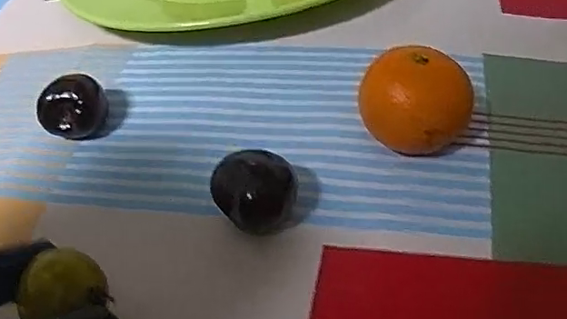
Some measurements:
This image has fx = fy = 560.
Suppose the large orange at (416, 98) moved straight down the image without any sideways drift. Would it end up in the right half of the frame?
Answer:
Yes.
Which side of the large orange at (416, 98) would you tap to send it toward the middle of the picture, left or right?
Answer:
Right.
